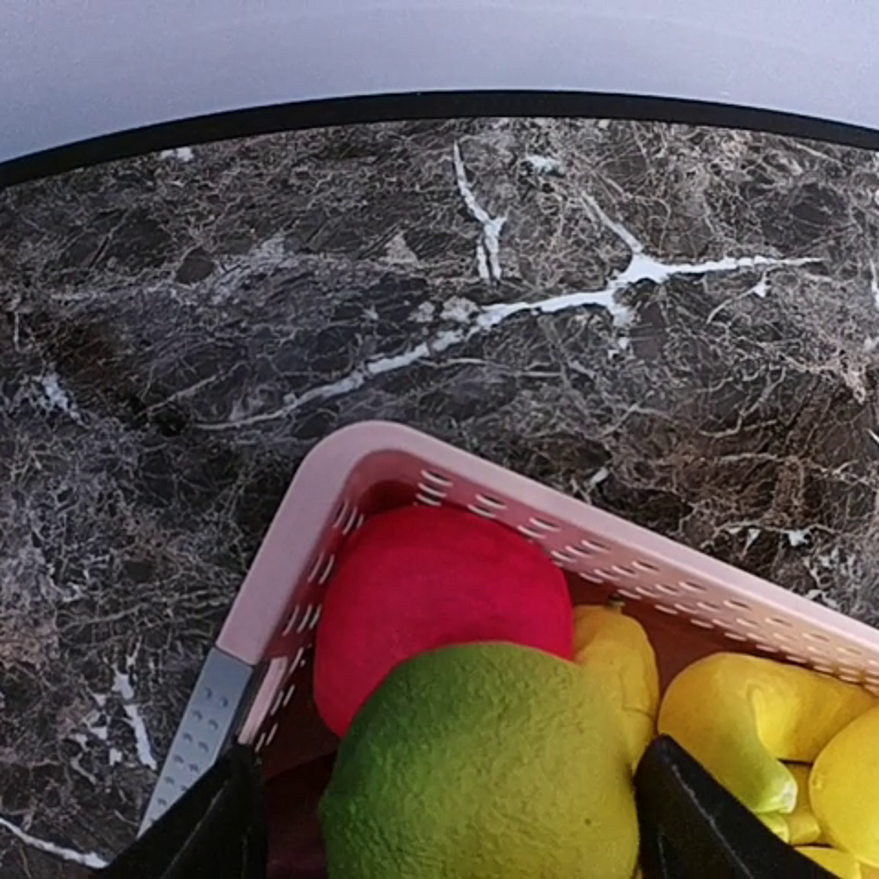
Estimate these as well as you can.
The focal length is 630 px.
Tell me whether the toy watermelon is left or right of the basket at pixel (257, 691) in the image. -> Right.
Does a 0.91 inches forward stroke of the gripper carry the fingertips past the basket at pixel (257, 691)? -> No.
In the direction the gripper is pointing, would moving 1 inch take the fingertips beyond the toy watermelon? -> No.
